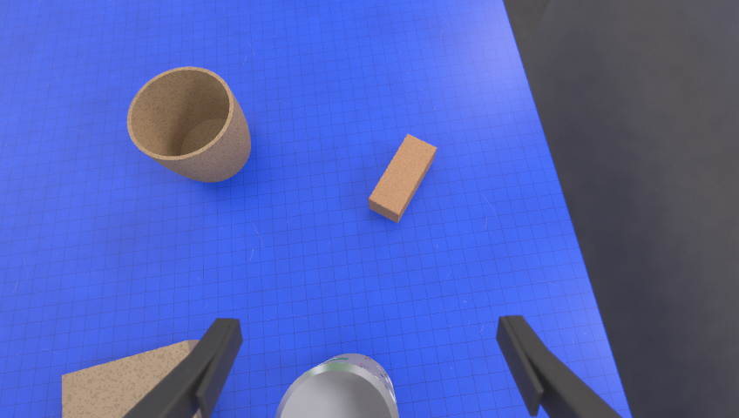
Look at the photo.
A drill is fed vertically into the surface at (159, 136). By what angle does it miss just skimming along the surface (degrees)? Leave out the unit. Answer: 7
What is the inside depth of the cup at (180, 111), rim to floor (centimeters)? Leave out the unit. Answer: 6.9
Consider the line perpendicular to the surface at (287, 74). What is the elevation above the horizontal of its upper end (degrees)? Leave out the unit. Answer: 90
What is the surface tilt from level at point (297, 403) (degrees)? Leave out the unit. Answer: 0
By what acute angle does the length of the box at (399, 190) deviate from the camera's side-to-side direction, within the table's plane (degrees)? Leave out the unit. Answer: 60
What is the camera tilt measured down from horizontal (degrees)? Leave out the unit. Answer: 72
